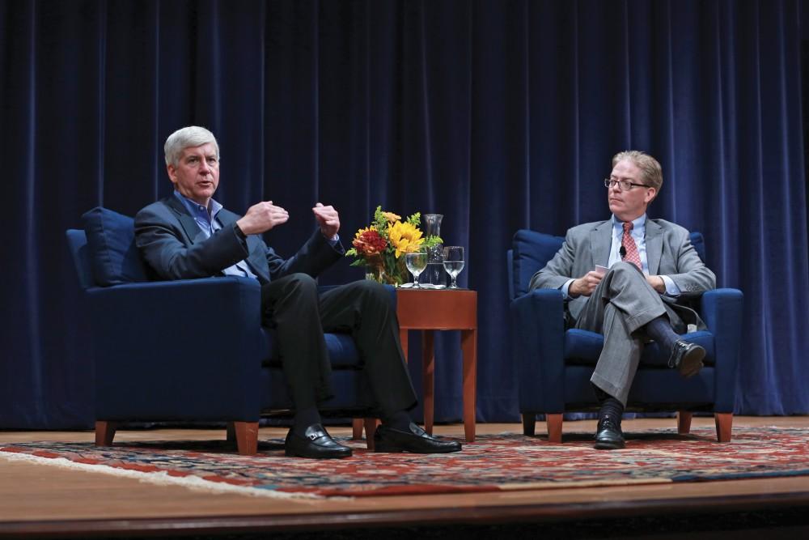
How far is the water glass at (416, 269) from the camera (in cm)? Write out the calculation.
Edge pixels: (412, 251), (417, 287)
Physical span ≈ 13.4 cm
Span in the image = √((417 − 412)² + (287 − 251)²) = 36 px
Focal length ≈ 2090 px
Depth = focal length × physical span / span in the image = 2090 × 13.4 / 36 = 777.9 cm
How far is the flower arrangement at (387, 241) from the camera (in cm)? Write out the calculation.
Edge pixels: (363, 267), (419, 212)
Physical span ≈ 29.7 cm
Span in the image = √((419 − 363)² + (267 − 212)²) = 78 px
Depth = focal length × physical span / span in the image = 2090 × 29.7 / 78 = 795.8 cm
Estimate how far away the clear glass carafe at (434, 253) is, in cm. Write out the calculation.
Edge pixels: (435, 213), (432, 286)
Physical span ≈ 27.6 cm
Span in the image = √((435 − 432)² + (286 − 213)²) = 73 px
Depth = focal length × physical span / span in the image = 2090 × 27.6 / 73 = 790.2 cm
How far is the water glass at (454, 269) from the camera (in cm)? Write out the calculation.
Edge pixels: (453, 246), (453, 288)
Physical span ≈ 16.2 cm
Span in the image = 288 − 246 = 42 px
Depth = focal length × physical span / span in the image = 2090 × 16.2 / 42 = 806.1 cm
